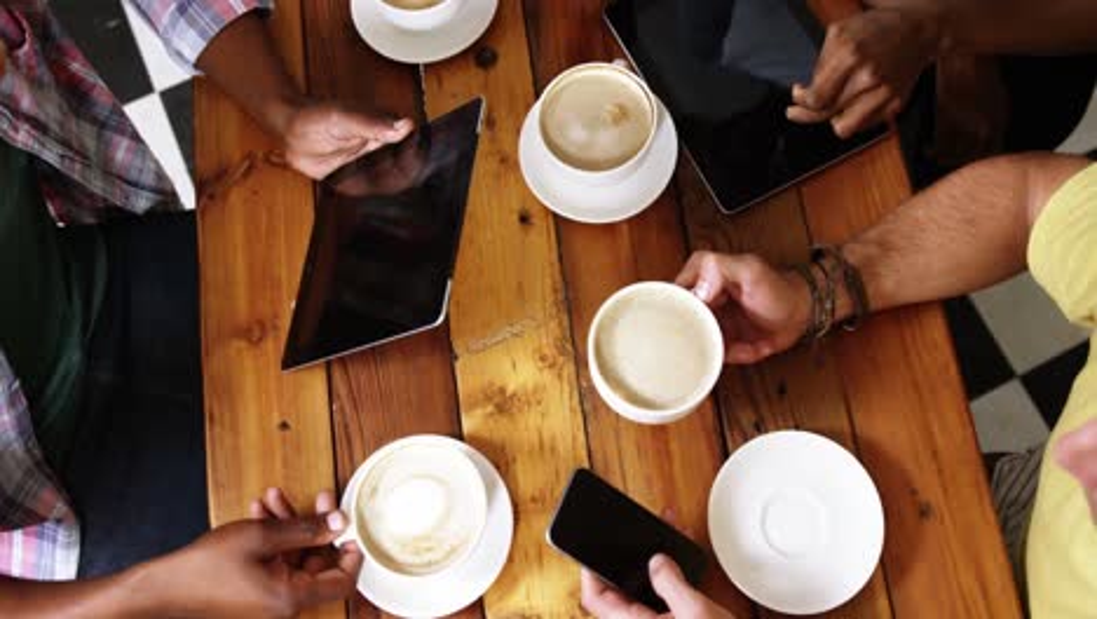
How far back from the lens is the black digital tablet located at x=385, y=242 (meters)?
~1.314 m

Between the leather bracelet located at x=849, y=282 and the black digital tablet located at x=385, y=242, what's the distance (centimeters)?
~40.5 cm

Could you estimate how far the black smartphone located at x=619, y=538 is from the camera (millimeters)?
~1217 mm

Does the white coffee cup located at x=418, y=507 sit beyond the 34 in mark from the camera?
Yes

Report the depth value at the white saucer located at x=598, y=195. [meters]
~1.329 m

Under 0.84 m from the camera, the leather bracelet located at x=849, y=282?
No

